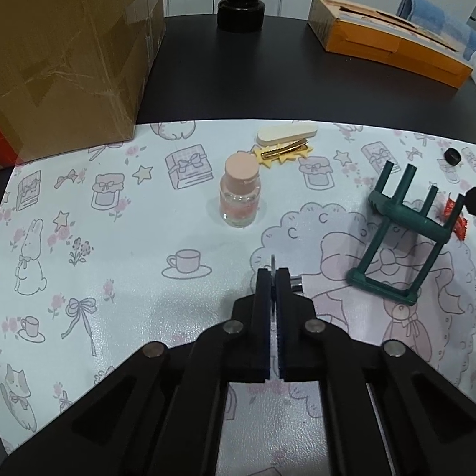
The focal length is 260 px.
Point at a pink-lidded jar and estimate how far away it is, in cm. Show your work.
Position in the image: (239, 184)
Edge pixels: (220, 189), (260, 189)
Size in the image = 260 - 220 = 40 px
True size ≈ 2.3 cm
Distance from the camera = focal length × true size / size in the image = 260 × 2.3 / 40 = 14.9 cm
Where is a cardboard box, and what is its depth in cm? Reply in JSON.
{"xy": [348, 27], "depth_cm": 28.8}
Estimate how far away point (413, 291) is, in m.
0.165
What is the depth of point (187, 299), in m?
0.149
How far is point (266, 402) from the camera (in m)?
0.126
